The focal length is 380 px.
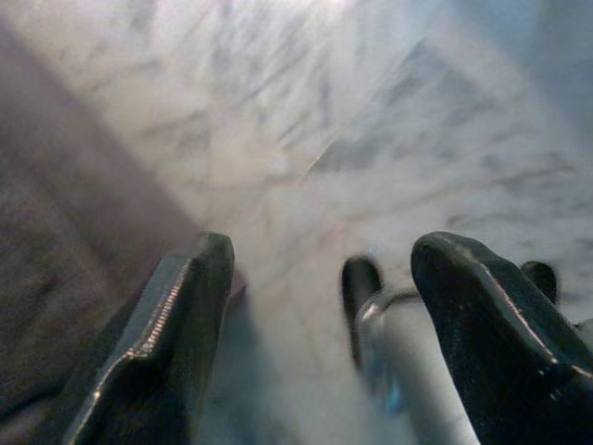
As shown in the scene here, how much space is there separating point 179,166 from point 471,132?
500 millimetres

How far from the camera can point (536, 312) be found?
0.064m

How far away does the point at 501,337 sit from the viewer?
0.213 feet

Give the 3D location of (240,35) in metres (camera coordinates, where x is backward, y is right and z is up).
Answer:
(-0.652, -0.102, 0.322)

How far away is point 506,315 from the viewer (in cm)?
6.5

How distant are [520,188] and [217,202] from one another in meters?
0.508

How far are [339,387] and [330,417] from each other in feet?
0.183

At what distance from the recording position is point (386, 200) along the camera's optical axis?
2.079 ft

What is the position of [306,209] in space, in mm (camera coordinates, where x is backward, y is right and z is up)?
(-646, 12, 21)

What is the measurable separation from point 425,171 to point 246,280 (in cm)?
35.6

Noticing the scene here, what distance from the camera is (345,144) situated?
638 mm

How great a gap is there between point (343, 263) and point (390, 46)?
1.224 feet

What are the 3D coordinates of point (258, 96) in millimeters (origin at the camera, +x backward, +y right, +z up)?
(-651, -71, 215)

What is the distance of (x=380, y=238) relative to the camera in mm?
635

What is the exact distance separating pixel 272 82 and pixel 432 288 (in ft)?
2.018

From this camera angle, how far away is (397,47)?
2.059 feet

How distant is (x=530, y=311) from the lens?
0.064m

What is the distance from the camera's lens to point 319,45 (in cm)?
64.0
